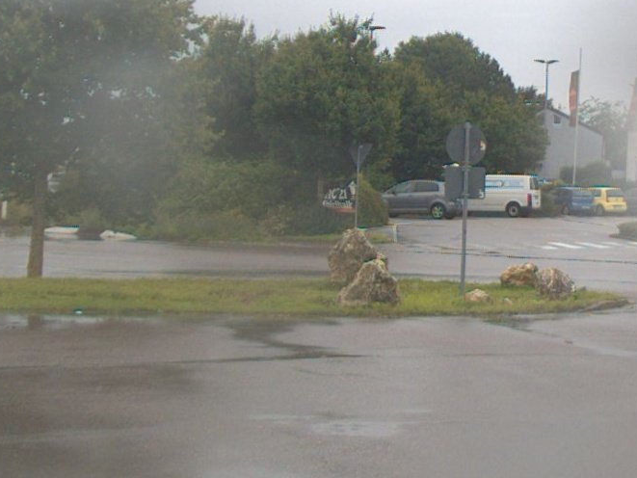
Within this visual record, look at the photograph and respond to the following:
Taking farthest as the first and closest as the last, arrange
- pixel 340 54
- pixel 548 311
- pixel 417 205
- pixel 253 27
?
pixel 417 205 > pixel 253 27 > pixel 340 54 > pixel 548 311

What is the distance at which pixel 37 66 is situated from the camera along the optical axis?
2090 cm

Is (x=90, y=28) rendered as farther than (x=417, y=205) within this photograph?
No

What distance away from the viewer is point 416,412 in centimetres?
1000

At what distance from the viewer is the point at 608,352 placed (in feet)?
44.4

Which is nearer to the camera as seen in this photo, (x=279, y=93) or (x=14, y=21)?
(x=14, y=21)

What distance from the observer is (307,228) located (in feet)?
158

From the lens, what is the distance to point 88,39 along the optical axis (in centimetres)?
2180

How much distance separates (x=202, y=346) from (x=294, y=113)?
33.3 meters

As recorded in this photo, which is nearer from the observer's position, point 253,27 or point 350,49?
point 350,49

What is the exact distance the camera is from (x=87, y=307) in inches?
674

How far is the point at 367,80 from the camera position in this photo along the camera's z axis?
1865 inches

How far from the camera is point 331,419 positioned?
31.5 feet

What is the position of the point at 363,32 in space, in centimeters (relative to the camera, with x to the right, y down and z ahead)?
(141, -618, 4867)

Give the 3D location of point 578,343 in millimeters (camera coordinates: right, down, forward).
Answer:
(2471, 958, 14715)

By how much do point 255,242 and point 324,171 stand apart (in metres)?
5.03

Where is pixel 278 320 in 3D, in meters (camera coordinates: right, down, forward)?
(-0.44, 0.87, 17.68)

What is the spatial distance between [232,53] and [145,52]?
3125 centimetres

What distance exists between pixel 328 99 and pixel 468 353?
32.5 m

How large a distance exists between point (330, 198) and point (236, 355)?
3511 centimetres

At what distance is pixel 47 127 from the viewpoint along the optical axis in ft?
71.2

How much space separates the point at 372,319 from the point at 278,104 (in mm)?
29626

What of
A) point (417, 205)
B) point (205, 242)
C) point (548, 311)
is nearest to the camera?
point (548, 311)
